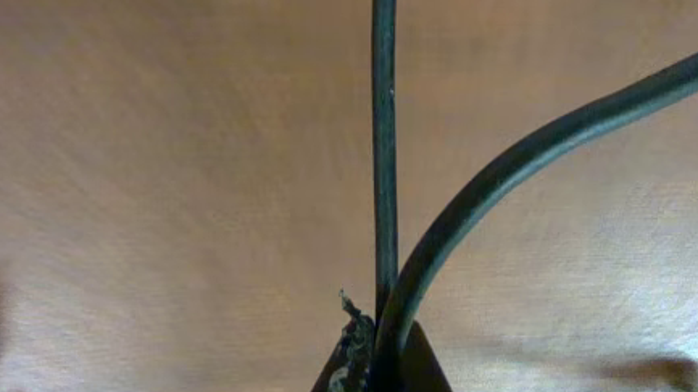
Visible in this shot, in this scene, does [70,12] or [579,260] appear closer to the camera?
[70,12]

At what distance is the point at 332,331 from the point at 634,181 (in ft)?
0.410

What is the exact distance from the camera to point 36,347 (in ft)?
0.633

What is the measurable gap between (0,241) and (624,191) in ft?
0.719

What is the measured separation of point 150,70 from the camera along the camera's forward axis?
174 mm

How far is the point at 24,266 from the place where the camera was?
0.187m

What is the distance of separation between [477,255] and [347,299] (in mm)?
50

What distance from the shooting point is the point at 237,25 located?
0.562 feet

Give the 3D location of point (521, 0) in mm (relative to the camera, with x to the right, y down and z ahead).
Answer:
(60, -67, 172)

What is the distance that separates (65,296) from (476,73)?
0.527ft

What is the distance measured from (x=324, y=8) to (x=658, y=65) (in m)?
0.121

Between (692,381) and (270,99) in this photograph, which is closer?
(270,99)

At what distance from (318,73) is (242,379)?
4.47 inches

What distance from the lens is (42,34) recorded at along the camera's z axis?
0.560 ft

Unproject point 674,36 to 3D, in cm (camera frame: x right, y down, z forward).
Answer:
(11.8, -5.8, 17.6)

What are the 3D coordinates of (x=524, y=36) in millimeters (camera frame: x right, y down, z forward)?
(61, -56, 174)

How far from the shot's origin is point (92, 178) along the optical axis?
0.181m

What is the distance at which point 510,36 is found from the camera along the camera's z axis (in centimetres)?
17.4

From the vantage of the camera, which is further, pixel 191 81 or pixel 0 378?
pixel 0 378

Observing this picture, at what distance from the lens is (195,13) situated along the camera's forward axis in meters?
0.170

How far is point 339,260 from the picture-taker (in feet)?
0.622
